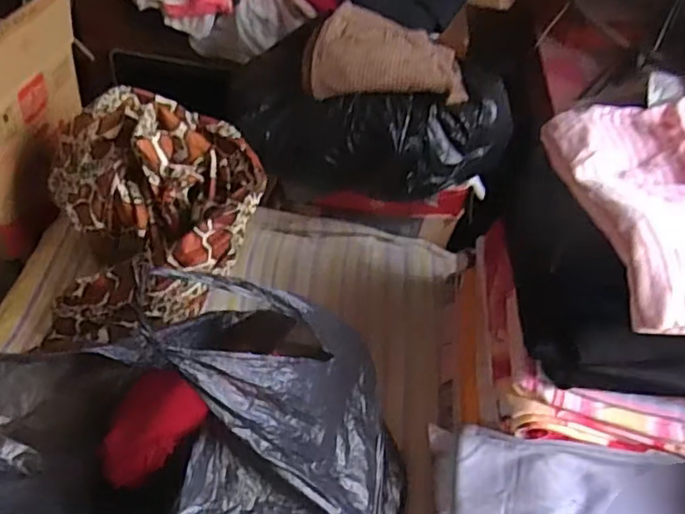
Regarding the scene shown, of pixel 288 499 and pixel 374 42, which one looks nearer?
pixel 288 499

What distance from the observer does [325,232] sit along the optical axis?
1212 millimetres

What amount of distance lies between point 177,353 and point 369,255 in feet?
2.182

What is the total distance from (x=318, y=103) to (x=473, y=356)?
1.654 feet

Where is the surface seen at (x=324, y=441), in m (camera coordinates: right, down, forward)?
(-0.021, 0.210, 0.680)

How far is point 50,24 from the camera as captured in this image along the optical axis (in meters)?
1.042

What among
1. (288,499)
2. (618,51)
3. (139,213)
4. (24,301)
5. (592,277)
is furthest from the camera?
(618,51)

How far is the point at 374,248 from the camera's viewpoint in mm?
1208

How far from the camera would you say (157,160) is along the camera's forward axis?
901 millimetres

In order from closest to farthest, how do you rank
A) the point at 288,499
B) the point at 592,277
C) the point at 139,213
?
1. the point at 288,499
2. the point at 592,277
3. the point at 139,213

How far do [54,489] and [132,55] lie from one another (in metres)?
1.193

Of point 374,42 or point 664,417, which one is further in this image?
point 374,42

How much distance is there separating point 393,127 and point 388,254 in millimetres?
271

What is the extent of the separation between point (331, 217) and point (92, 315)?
1.574ft

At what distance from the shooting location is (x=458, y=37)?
1.361m

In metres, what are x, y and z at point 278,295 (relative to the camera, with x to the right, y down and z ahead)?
(-0.065, 0.039, 0.608)

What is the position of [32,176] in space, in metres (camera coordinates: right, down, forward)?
(-0.588, -0.152, 1.128)

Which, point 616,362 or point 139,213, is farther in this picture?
point 139,213

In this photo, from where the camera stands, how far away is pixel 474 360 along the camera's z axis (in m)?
0.928

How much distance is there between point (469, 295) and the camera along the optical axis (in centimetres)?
102.0

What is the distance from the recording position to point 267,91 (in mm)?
1098

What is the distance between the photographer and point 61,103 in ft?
3.764

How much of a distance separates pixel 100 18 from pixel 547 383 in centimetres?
129.2
